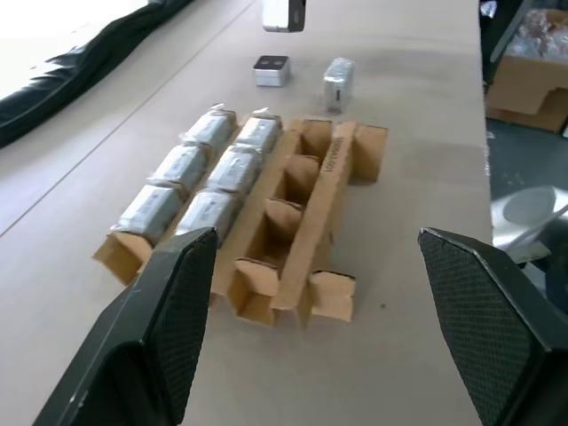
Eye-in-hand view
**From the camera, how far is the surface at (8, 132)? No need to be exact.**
38 cm, roughly.

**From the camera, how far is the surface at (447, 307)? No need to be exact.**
9 cm, roughly.

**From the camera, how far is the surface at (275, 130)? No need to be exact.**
29 cm, roughly.

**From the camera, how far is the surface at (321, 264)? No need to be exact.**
23 cm, roughly.

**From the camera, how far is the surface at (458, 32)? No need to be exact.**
48 cm, roughly.

